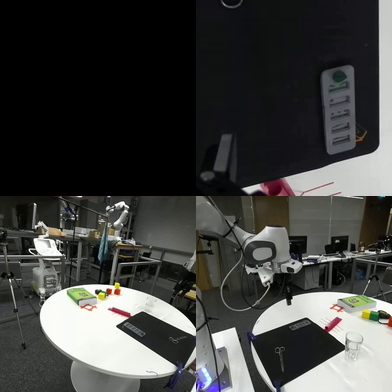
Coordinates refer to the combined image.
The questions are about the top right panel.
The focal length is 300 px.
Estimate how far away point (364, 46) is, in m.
0.434
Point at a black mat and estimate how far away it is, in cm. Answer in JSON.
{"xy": [245, 61], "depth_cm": 41.9}
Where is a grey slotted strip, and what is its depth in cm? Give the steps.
Position in the image: (339, 109)
Edges: (322, 110), (355, 108)
Apparent size = √((355 - 322)² + (110 - 108)²) = 33 px
Real size ≈ 5.3 cm
Depth = focal length · real size / apparent size = 300 · 5.3 / 33 = 48.2 cm
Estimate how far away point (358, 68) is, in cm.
44.8
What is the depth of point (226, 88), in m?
0.433
